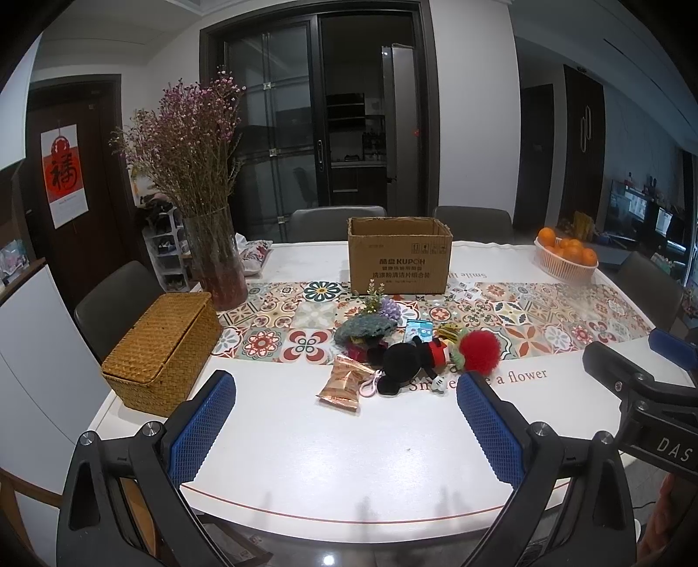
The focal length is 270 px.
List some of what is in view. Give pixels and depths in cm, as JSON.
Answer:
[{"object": "lidded woven yellow wicker basket", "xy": [162, 349], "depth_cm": 36.7}, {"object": "crinkled copper-coloured foil packet", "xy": [345, 384], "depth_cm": 38.3}, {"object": "fluffy red pompom", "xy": [480, 351], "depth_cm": 38.6}, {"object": "patterned tile-print runner", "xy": [524, 314], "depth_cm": 53.8}, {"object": "open brown cardboard box", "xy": [399, 262], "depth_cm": 58.8}, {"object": "small blue printed packet", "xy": [419, 329], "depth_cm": 48.5}]

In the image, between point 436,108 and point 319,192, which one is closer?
point 436,108

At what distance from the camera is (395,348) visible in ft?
1.380

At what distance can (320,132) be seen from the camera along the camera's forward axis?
149.3 cm

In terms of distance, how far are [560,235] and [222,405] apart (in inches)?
126.15

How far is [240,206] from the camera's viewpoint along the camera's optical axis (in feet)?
6.038

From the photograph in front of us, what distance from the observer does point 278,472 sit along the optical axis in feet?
0.964

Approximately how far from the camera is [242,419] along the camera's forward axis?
1.201 feet

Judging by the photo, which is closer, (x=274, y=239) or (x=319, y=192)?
(x=319, y=192)

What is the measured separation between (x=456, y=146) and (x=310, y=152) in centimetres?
95.8

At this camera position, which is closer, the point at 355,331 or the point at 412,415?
the point at 412,415

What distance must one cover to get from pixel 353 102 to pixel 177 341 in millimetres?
3725

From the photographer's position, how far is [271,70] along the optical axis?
4.160 feet

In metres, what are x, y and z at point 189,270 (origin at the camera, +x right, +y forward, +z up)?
(-1.207, 1.817, 0.202)

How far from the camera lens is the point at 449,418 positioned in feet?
1.145

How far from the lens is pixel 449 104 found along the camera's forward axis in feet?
4.086

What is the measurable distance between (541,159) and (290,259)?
3336 mm

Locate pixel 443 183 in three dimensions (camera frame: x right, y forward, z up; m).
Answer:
(0.626, 1.536, 0.727)
